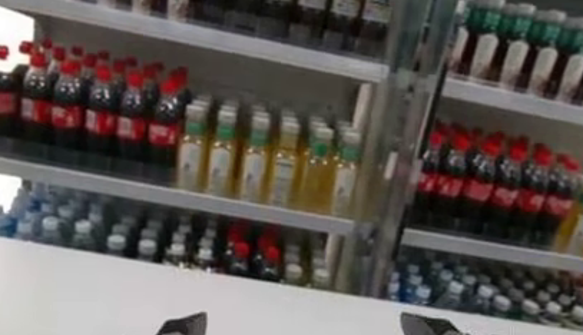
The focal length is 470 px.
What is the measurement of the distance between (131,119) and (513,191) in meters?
0.92

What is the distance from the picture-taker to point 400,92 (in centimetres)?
103.0

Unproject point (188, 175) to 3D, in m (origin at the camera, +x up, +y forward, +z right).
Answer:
(-0.020, 1.089, -0.239)

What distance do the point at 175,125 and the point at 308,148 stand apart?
0.31 meters

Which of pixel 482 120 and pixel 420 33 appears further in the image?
pixel 482 120

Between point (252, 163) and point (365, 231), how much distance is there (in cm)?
30.1

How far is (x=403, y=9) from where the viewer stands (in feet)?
3.53

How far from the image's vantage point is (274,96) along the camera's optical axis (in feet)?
4.61

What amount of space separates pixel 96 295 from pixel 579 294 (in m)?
1.33

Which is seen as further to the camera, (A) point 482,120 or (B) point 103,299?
(A) point 482,120

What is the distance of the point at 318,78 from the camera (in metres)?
1.40

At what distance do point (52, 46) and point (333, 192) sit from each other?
31.58 inches

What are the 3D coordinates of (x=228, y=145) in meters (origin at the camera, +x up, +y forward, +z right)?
(0.049, 1.087, -0.145)

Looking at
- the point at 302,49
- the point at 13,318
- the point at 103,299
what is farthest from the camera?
the point at 302,49

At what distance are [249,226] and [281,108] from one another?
1.144 feet

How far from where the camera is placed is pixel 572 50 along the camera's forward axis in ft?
3.75

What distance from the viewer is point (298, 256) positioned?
1239 millimetres

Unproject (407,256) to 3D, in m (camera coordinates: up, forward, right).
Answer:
(-0.262, 1.374, 0.338)

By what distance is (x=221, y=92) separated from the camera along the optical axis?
1378 millimetres

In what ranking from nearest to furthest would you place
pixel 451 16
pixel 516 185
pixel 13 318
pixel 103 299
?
pixel 13 318 → pixel 103 299 → pixel 451 16 → pixel 516 185

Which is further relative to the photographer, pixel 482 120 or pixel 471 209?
pixel 482 120

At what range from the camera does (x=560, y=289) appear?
1.35 metres

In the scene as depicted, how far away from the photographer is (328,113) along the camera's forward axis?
1402 mm
